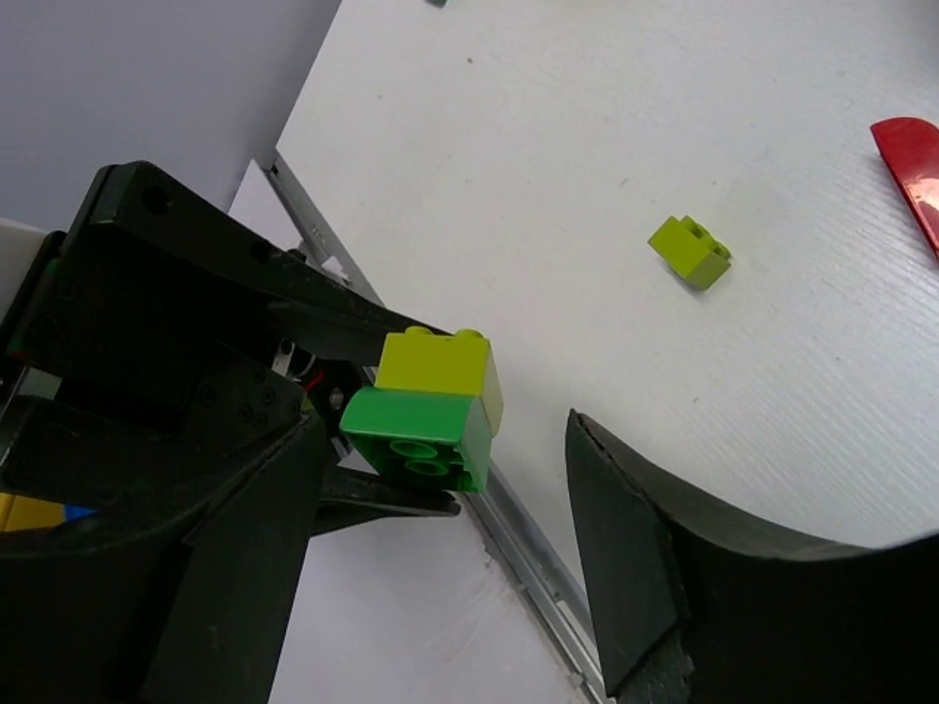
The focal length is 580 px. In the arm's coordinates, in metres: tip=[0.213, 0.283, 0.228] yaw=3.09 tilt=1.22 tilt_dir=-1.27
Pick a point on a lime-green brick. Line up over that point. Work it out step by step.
Lime-green brick: pixel (682, 242)
Spot straight below the gripper: (446, 424)
Error right in the picture ≈ -0.006 m, ignoring height (the point only appears right of the landing spot because of the viewpoint)
Error up in the picture ≈ 0.107 m
Picture right, in the arm's axes = (cos(yaw), sin(yaw)) = (cos(3.09), sin(3.09)) = (-0.999, 0.052)
Picture up, in the arm's axes = (-sin(yaw), cos(yaw)) = (-0.052, -0.999)
Move = error right × picture right + error up × picture up = -0.006 × (-0.999, 0.052) + 0.107 × (-0.052, -0.999) = (0.000, -0.107) m
Target = tip + move = (0.213, 0.283) + (0.000, -0.107) = (0.213, 0.176) m
Length of the move = √(0.000² + (-0.107)²) = 0.107 m
Lined up already (within 0.02 m)? 0.107 ≥ 0.02, so no
